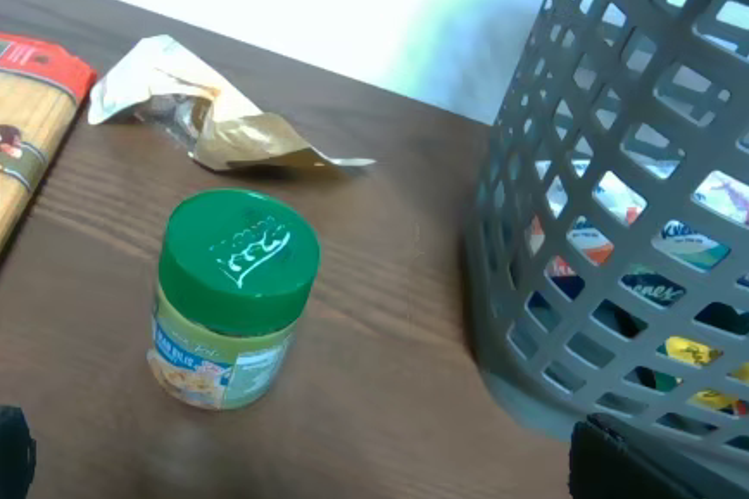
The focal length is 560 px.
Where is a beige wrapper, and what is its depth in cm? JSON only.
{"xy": [161, 83], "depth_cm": 40.6}
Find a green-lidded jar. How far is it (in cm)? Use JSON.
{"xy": [240, 247], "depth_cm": 22.7}
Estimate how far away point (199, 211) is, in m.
0.235
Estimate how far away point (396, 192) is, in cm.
45.7
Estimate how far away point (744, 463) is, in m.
0.296
